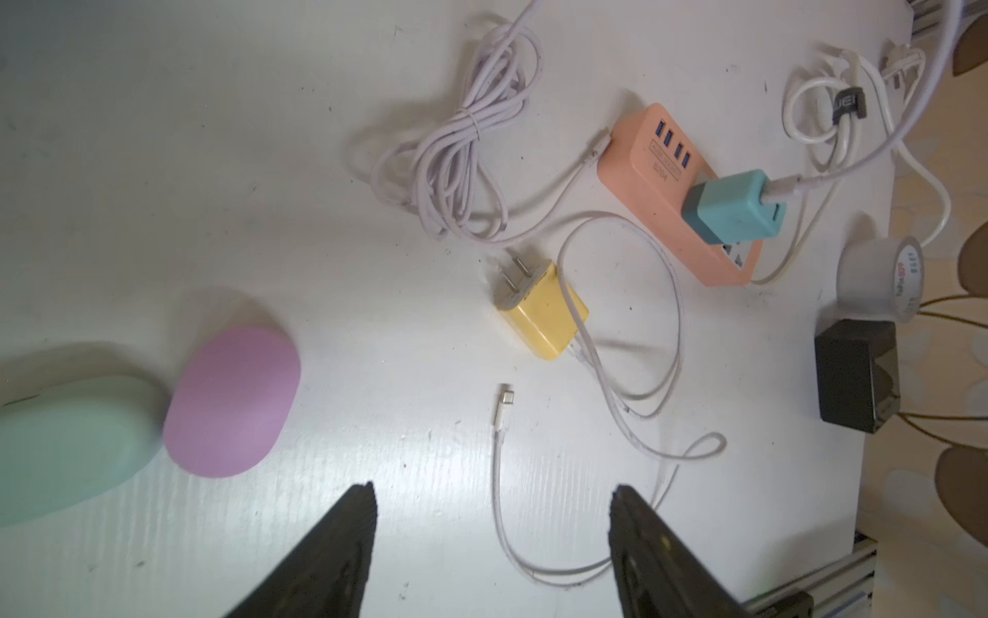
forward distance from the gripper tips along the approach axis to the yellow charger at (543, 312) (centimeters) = 11.7
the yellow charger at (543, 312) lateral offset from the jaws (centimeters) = right by 3.0
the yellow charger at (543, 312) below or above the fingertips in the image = above
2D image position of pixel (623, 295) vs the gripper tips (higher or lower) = higher
